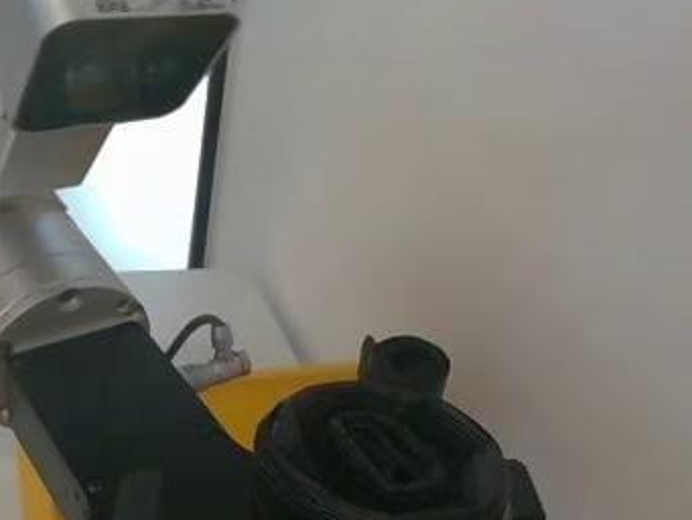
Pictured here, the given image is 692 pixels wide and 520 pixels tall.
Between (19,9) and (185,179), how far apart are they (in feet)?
2.738

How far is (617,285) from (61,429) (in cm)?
25.2

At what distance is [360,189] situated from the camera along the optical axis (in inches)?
23.45

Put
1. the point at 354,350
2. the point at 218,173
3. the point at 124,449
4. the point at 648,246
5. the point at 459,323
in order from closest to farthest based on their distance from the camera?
the point at 124,449
the point at 648,246
the point at 459,323
the point at 354,350
the point at 218,173

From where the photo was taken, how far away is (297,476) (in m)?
0.130

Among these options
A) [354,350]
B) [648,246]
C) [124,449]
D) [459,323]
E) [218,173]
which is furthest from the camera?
[218,173]

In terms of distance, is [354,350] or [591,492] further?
[354,350]

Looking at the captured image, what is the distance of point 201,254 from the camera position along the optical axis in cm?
103.6

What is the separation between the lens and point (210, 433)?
208mm

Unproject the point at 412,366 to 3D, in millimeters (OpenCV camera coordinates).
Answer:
(34, 56, 414)

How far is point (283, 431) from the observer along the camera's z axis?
140 mm

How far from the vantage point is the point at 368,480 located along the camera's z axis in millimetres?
132

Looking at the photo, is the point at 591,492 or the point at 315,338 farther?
the point at 315,338

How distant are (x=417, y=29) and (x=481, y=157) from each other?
0.112m

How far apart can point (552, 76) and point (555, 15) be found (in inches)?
1.10

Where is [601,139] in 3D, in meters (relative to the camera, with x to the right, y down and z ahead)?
(0.113, -0.053, 0.368)

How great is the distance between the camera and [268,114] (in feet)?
2.567

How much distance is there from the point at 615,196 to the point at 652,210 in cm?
2.2

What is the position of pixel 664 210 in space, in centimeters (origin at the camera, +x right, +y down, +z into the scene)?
(12.8, -1.9, 33.4)

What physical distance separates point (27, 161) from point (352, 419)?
11.7cm

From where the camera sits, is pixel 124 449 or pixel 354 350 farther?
pixel 354 350

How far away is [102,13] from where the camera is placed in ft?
0.513

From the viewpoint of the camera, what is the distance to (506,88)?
43.3 centimetres
